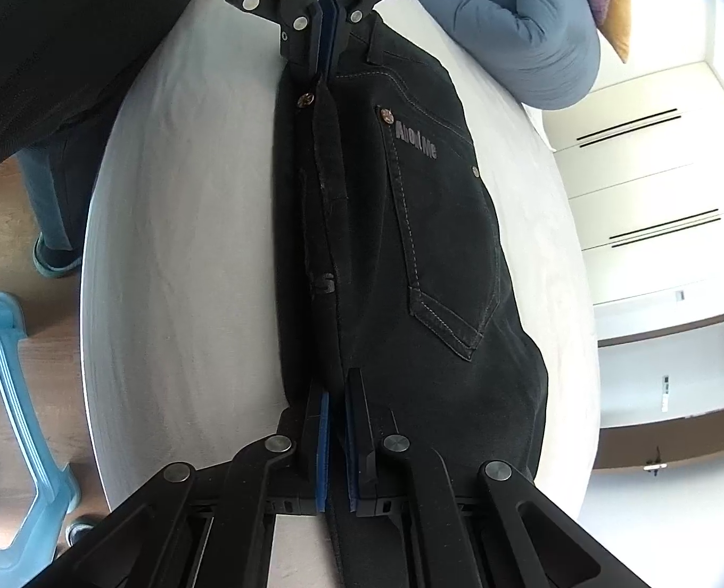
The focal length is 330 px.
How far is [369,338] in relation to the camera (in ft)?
0.439

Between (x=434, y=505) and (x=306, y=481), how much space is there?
3.2cm

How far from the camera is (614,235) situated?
6.717ft

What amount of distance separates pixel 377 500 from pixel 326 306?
71 mm

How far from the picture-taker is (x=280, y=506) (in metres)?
0.064

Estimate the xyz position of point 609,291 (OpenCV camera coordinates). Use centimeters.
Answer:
(198.7, -3.0, 209.0)

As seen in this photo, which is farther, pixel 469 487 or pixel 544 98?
pixel 544 98

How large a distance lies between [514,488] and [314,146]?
14.5cm

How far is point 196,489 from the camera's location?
0.059 meters

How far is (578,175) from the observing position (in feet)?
7.351

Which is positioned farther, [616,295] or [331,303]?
[616,295]

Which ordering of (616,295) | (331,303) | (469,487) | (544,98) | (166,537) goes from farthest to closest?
(616,295) > (544,98) > (331,303) > (469,487) > (166,537)

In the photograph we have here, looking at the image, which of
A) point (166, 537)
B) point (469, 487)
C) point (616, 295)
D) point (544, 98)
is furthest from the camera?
point (616, 295)

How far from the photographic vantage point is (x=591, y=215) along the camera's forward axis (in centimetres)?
218.0

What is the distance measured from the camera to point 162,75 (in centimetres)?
10.0

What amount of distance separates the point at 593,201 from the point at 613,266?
55.5 cm

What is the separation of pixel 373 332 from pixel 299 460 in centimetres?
6.9

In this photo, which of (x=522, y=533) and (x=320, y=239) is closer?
(x=522, y=533)

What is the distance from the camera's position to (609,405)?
102.29 inches

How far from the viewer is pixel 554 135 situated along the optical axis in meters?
2.368

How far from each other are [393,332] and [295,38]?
0.151 m

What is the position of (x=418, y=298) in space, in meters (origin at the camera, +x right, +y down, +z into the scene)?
(0.027, 0.002, 0.155)

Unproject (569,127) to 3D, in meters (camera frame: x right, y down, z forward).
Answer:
(1.897, -1.486, 2.260)
